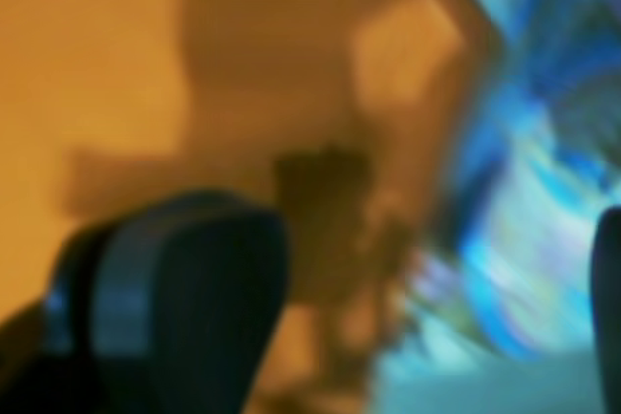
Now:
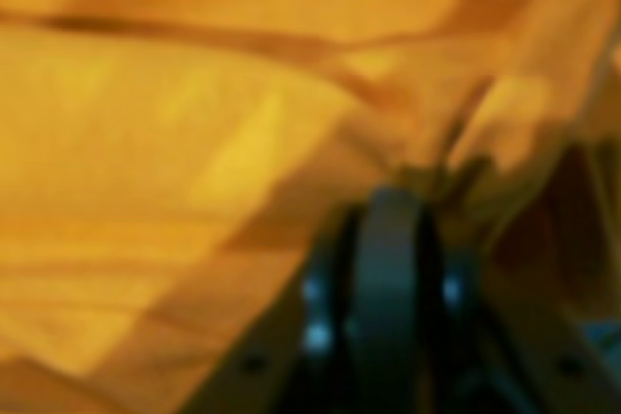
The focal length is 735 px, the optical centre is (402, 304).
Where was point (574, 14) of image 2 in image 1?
out of view
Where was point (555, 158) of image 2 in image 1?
out of view
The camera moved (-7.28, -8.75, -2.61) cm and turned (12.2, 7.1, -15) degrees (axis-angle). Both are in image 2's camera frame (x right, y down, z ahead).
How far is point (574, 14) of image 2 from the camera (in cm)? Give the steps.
Match in image 1: out of view, so can't triangulate
Estimated depth ≈ 13.0 cm
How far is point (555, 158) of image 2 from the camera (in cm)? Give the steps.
Match in image 1: out of view, so can't triangulate
Estimated depth ≈ 13.5 cm
